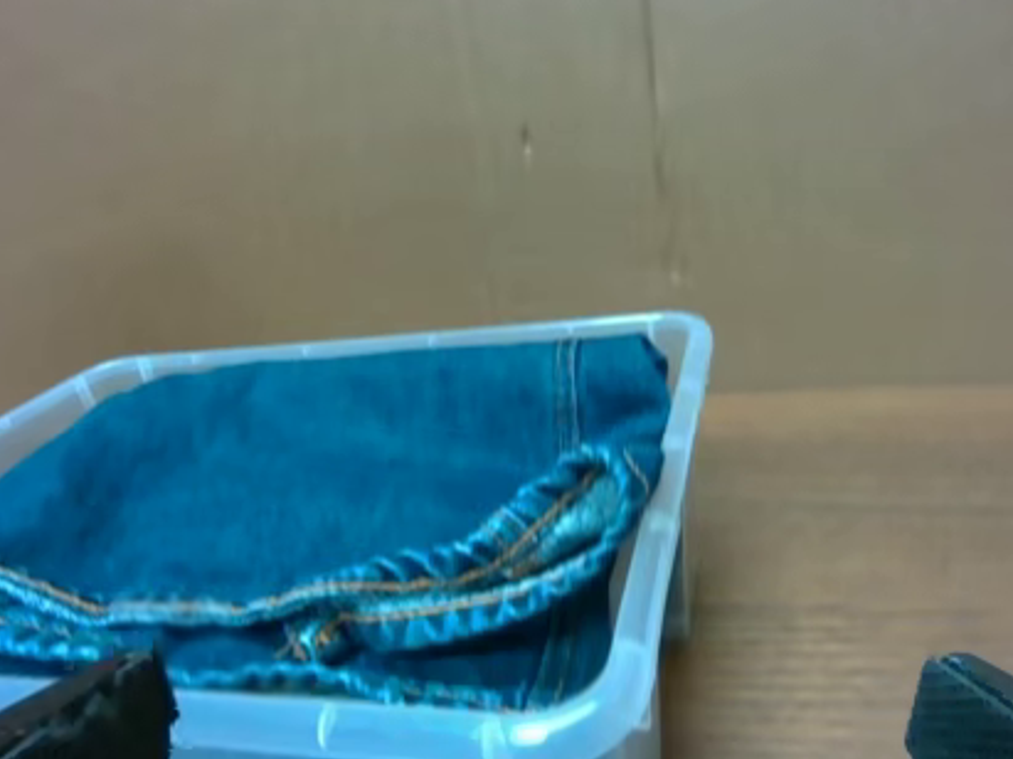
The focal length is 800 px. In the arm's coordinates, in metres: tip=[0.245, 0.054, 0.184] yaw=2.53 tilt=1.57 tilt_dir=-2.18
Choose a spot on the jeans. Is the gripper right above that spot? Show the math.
Jeans: pixel (304, 516)
Going straight down, the gripper lands: below the picture
Error right in the picture ≈ -0.114 m
Error up in the picture ≈ 0.205 m
Picture right, in the arm's axes = (cos(yaw), sin(yaw)) = (cos(2.53), sin(2.53)) = (-0.819, 0.574)
Picture up, in the arm's axes = (-sin(yaw), cos(yaw)) = (-0.574, -0.819)
Move = error right · picture right + error up · picture up = -0.114 · (-0.819, 0.574) + 0.205 · (-0.574, -0.819) = (-0.024, -0.233) m
Target = tip + move = (0.245, 0.054) + (-0.024, -0.233) = (0.221, -0.179) m
Length of the move = √((-0.024)² + (-0.233)²) = 0.234 m
Lined up (within 0.02 m)? 0.234 ≥ 0.02, so no
